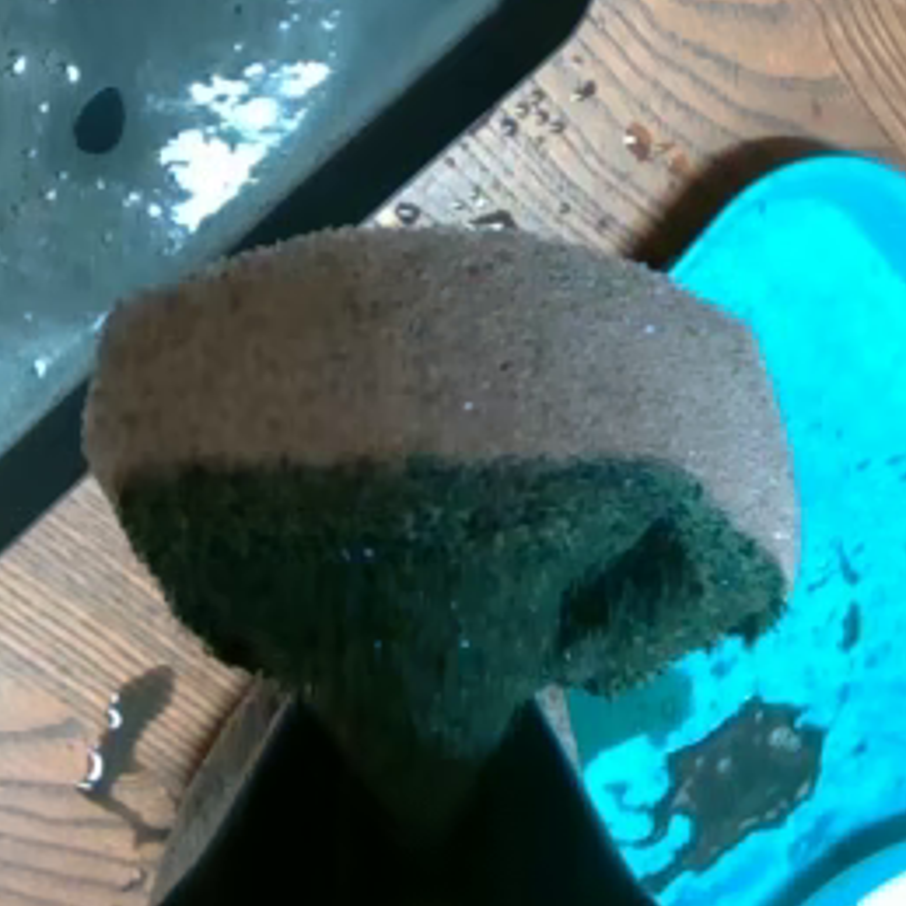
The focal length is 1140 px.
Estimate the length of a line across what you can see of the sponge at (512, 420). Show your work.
Real size ≈ 4.1 cm
Edge pixels: (190, 629), (699, 301)
Size in pixels = √((699 - 190)² + (629 - 301)²) = 606 px
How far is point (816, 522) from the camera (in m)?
0.368
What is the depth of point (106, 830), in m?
0.323
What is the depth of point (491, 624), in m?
0.069
